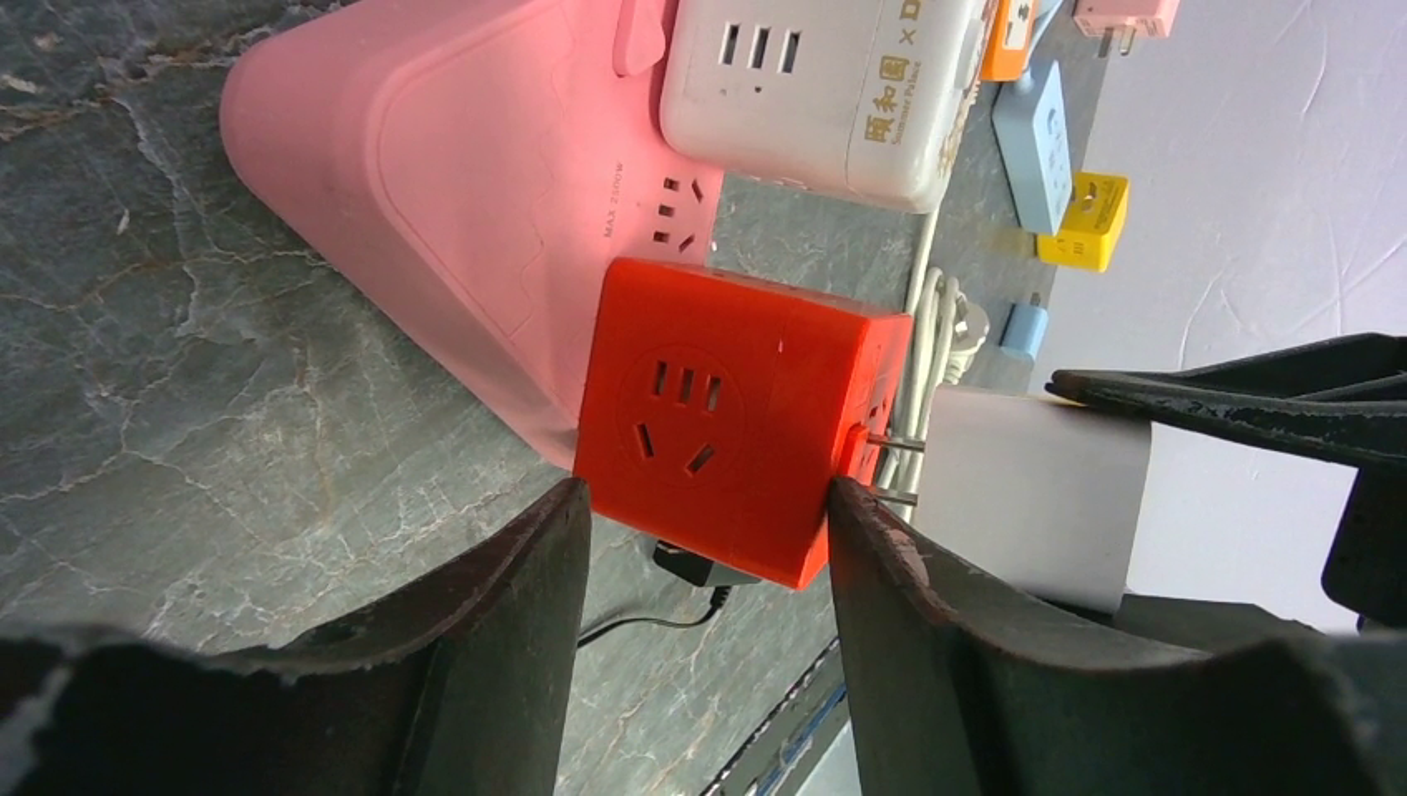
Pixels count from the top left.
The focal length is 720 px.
Which side of the image would the plug move toward on its way to the red cube socket, the left or the right?
Left
Fingers open to 2 in. Is the red cube socket too wide for them? (yes/no)
Yes
